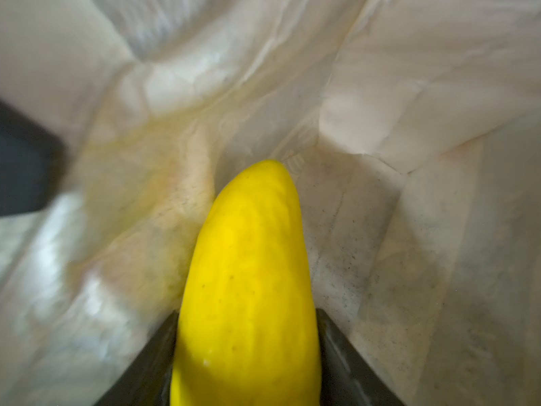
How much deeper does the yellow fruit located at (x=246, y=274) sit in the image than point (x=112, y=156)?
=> Approximately 0.9in
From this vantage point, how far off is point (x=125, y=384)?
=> Approximately 2.3in
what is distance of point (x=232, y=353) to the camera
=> Approximately 2.7in
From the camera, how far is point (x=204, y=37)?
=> Approximately 2.2in
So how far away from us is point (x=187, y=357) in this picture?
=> Approximately 2.9in
